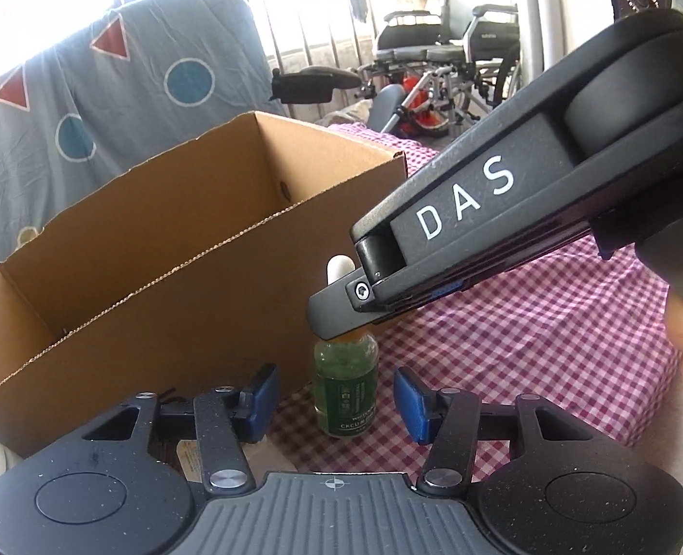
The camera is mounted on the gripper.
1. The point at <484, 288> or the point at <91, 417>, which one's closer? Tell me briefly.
The point at <91, 417>.
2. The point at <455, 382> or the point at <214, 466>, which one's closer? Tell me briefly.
The point at <214, 466>.
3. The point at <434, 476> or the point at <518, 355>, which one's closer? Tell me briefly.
The point at <434, 476>.
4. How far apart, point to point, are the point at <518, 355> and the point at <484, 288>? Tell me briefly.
Best guess: 0.057 m.
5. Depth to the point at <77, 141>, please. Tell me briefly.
It's 1.065 m away.
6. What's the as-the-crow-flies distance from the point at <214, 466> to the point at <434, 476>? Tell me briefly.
That's roughly 0.045 m.
